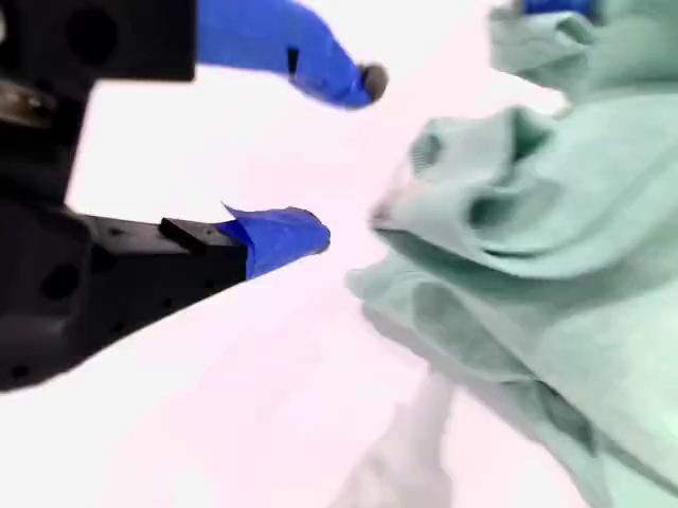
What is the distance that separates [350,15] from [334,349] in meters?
0.236

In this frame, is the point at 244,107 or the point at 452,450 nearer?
the point at 452,450

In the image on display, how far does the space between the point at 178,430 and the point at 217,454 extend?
3.3cm

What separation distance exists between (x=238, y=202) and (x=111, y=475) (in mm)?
175

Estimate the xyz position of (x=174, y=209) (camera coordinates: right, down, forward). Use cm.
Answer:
(-13.5, -2.8, 32.9)

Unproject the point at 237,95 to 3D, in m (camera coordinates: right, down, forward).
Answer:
(-0.094, -0.124, 0.347)

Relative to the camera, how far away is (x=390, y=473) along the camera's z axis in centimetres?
16.0

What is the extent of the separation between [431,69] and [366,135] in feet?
0.162

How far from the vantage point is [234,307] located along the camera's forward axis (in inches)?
9.68

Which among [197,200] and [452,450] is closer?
[452,450]

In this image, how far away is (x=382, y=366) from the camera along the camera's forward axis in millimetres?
179

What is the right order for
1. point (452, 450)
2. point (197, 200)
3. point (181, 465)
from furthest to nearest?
point (197, 200) → point (181, 465) → point (452, 450)

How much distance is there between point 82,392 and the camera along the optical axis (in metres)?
0.290

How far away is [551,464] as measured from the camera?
13.6 centimetres

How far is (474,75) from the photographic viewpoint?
219mm

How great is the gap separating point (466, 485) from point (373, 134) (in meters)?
0.178

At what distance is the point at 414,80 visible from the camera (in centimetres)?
24.1

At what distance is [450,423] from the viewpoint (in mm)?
156

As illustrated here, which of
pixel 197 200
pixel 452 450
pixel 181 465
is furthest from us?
pixel 197 200

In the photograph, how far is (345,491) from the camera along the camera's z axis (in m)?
0.166

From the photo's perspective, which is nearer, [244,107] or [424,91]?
[424,91]

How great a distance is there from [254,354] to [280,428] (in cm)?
4.2

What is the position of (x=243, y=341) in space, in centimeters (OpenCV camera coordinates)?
(-6.0, 5.3, 23.0)
